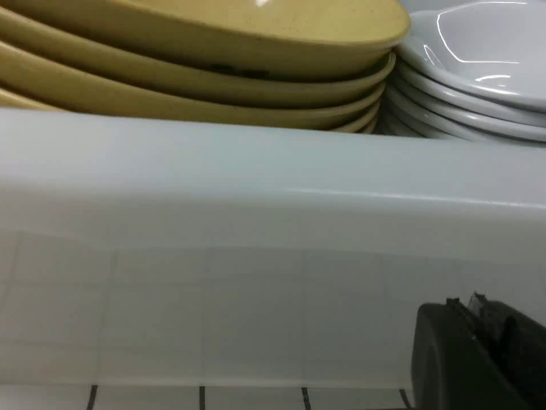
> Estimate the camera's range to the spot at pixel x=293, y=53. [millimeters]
178 millimeters.
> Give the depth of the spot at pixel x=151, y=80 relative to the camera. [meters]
The depth is 0.173 meters.
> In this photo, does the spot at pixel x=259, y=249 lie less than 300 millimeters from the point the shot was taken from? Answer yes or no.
Yes.
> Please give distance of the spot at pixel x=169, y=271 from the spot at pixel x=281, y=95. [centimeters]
~7.5 centimeters
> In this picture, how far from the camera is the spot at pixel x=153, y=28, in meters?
The depth is 0.162 meters.
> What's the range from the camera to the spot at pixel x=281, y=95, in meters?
Close to 0.184 meters.
